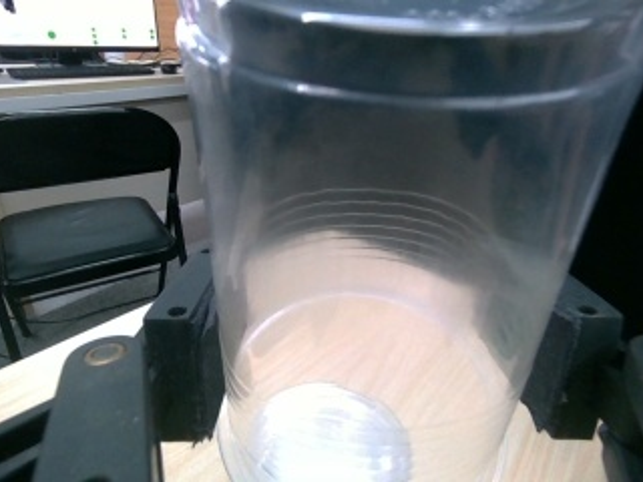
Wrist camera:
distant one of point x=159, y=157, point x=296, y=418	Point x=159, y=157.
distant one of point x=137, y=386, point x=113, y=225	Point x=113, y=225.
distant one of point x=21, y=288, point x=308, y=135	Point x=21, y=288.
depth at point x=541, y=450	34 centimeters.
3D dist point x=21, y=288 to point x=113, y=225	28 centimeters.
